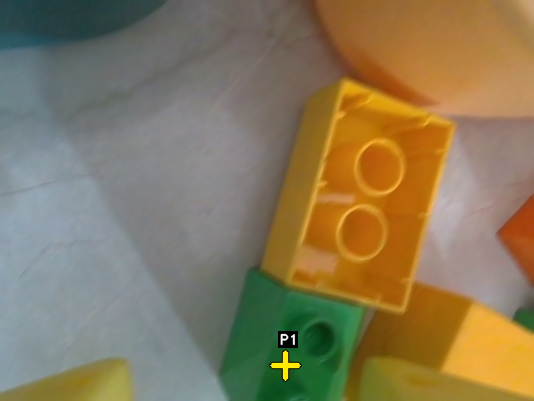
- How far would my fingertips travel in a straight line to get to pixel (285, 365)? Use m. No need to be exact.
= 0.01
